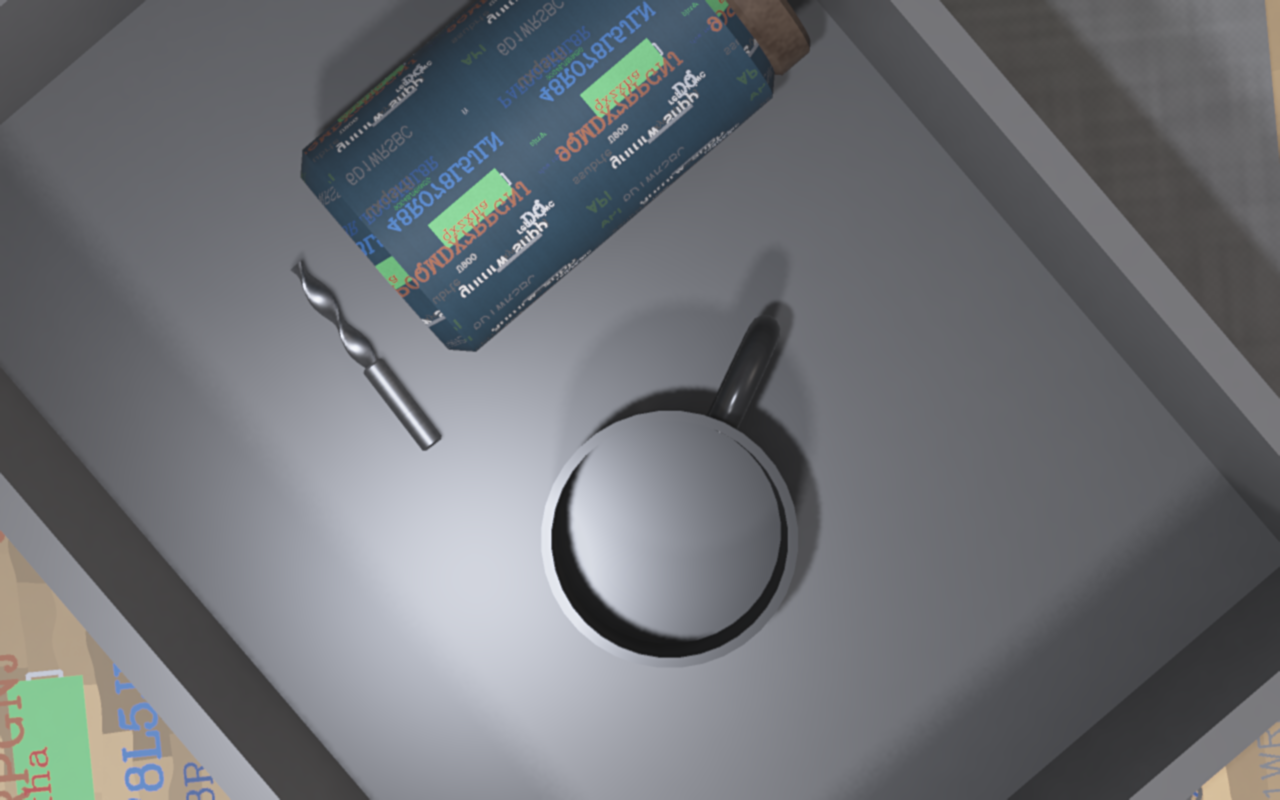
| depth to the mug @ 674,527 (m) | 1.31 |
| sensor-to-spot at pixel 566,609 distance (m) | 1.24 |
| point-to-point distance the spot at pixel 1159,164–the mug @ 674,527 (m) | 0.20 |
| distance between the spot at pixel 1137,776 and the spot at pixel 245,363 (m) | 0.33 |
